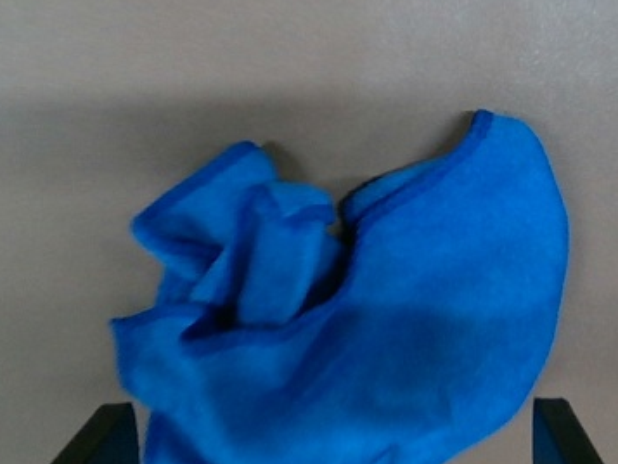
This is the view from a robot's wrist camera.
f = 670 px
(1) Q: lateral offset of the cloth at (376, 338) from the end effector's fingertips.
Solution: Right 0.010 metres.
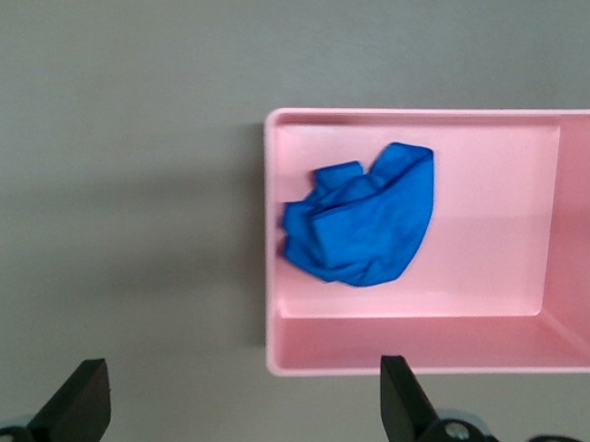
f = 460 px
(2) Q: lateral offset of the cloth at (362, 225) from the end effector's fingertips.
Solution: Right 0.100 metres.
